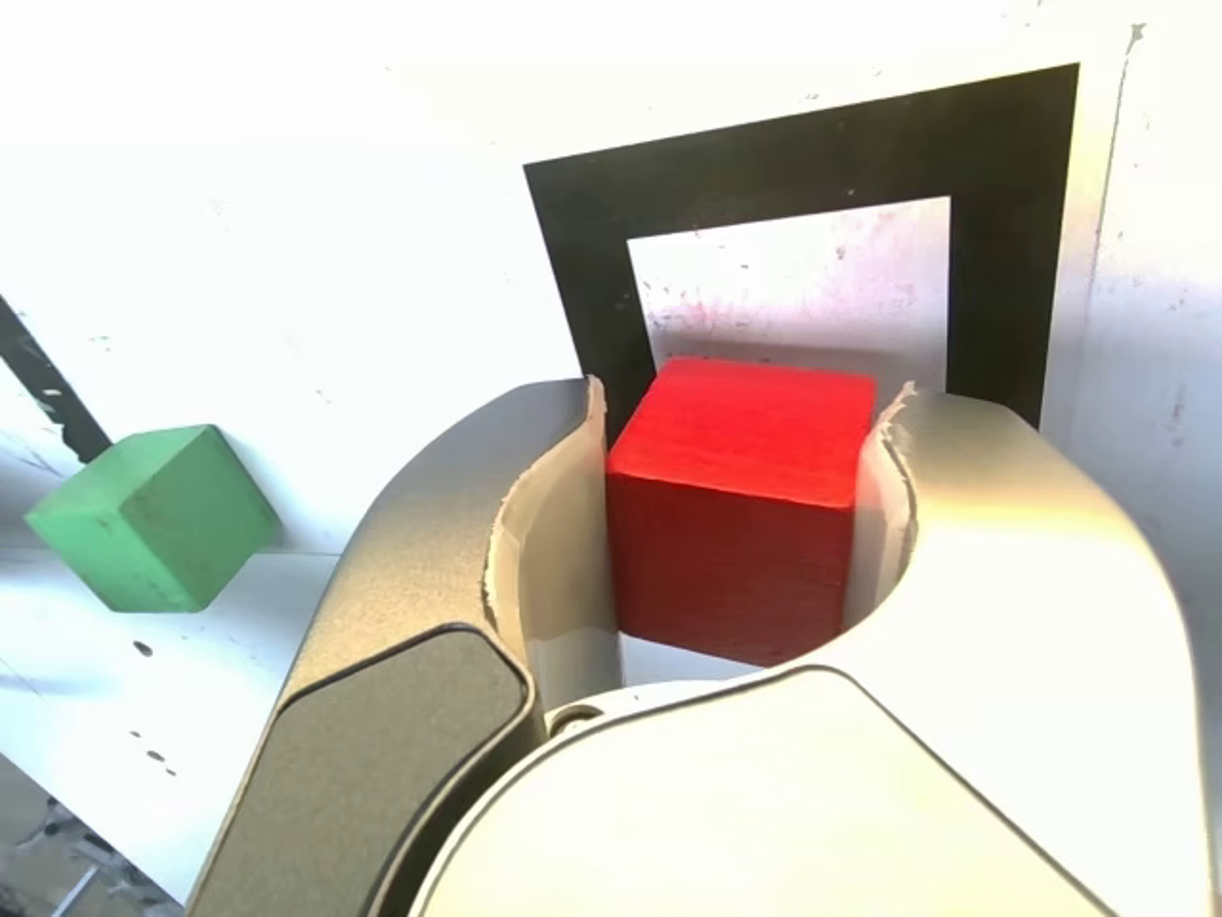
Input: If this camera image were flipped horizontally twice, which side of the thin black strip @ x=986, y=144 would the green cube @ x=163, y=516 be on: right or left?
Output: left
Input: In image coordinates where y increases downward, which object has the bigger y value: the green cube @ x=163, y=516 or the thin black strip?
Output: the green cube
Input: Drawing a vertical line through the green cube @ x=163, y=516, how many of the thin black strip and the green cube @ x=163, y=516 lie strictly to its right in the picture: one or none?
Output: one
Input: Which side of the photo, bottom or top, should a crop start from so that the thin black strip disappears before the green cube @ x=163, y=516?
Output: top
